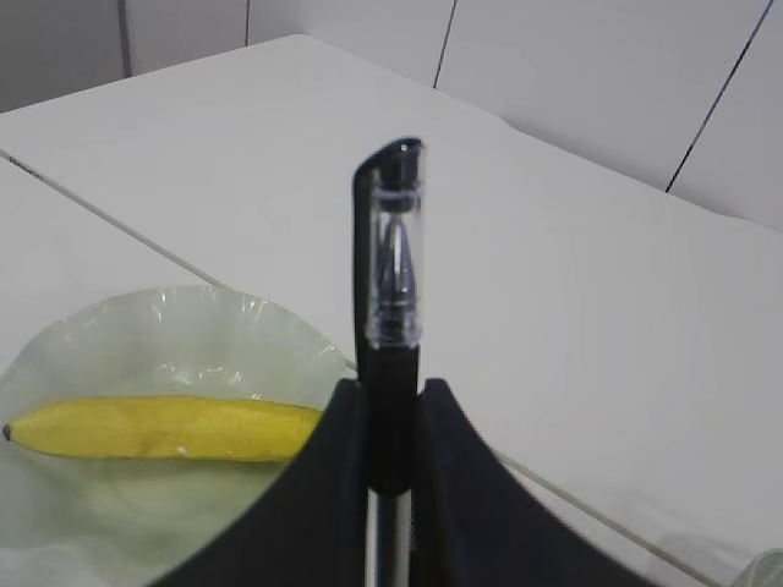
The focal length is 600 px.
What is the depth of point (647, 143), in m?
0.883
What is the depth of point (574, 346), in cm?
56.6
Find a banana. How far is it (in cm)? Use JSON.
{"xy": [159, 427], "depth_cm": 37.3}
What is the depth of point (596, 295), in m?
0.635
